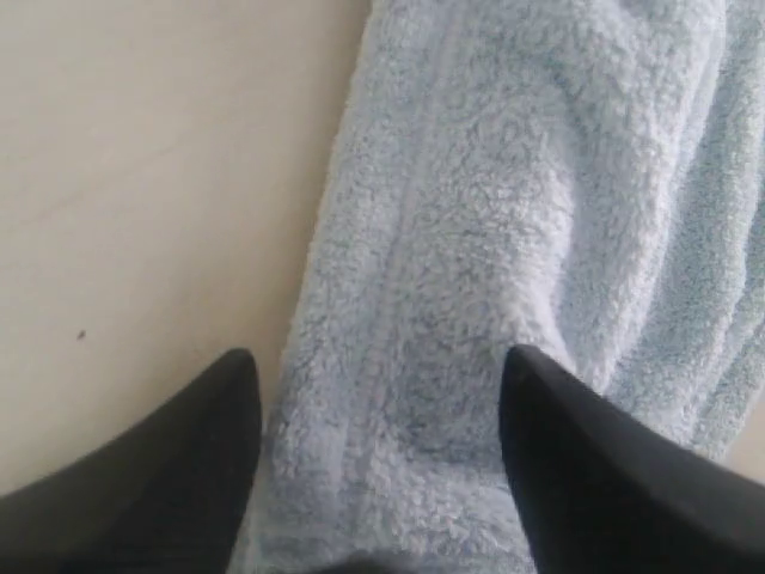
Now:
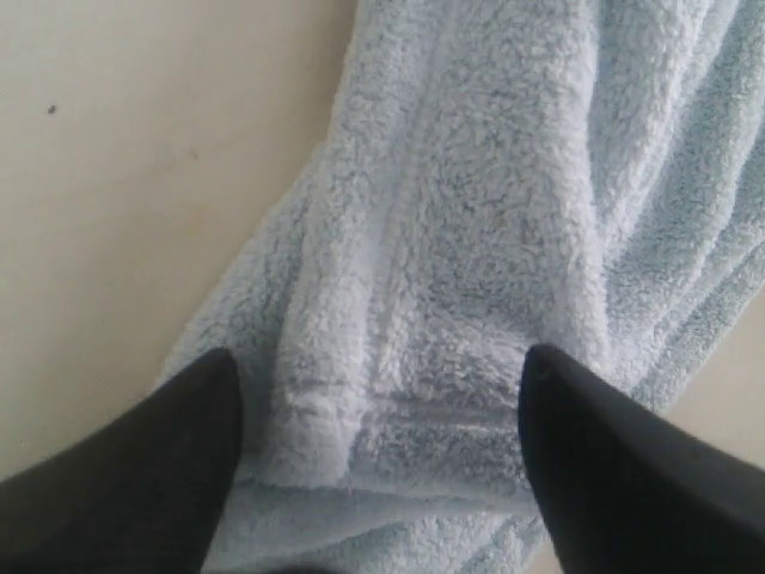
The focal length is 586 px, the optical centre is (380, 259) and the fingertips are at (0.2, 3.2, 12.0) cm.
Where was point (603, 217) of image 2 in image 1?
[609, 328]
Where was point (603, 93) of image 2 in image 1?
[590, 215]
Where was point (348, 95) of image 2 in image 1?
[321, 243]
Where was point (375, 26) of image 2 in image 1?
[345, 181]
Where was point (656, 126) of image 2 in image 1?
[649, 238]
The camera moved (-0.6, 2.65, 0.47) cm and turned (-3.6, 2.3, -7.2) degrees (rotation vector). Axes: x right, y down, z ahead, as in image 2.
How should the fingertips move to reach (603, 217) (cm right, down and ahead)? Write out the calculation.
Same point in image 1: (609, 328)
Lens distortion: small
Without the rotation = (609, 328) rotated by (3.6, -2.3, 7.2) degrees = (573, 316)
Parallax in y = 316 − 217 = 99 px
Pixels from centre = 316 − 259 = 57 px
Depth = (focal length × move down − pixels from centre × move ahead) / parallax = (586 × 2.65 − 57 × 0.47) / 99 = (1552.9 − 26.79) / 99 = 1526.11 / 99 = 15.4 cm
Right of the camera = (x − centre x) × depth / focal length = (603 − 380) × 15.4 / 586 = 5.9 cm
Down from the camera = (y − centre y) × depth / focal length = (217 − 259) × 15.4 / 586 = -1.1 cm
From the fingertips = (right, down, depth) − fingertips = (5.9, -1.1, 15.4) − (0.2, 3.2, 12.0) = (5.7, -4.3, 3.4) cm
Between the fingers? no
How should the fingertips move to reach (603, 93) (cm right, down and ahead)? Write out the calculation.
Same point in image 1: (590, 215)
Lens distortion: small
Without the rotation = (590, 215) rotated by (3.6, -2.3, 7.2) degrees = (571, 204)
Parallax in y = 204 − 93 = 111 px
Pixels from centre = 204 − 259 = -55 px
Depth = (focal length × move down − pixels from centre × move ahead) / parallax = (586 × 2.65 − (-55) × 0.47) / 111 = (1552.9 − (-25.85)) / 111 = 1578.75 / 111 = 14.2 cm
Right of the camera = (x − centre x) × depth / focal length = (603 − 380) × 14.2 / 586 = 5.4 cm
Down from the camera = (y − centre y) × depth / focal length = (93 − 259) × 14.2 / 586 = -4.0 cm
From the fingertips = (right, down, depth) − fingertips = (5.4, -4.0, 14.2) − (0.2, 3.2, 12.0) = (5.2, -7.2, 2.2) cm
Between the fingers? no
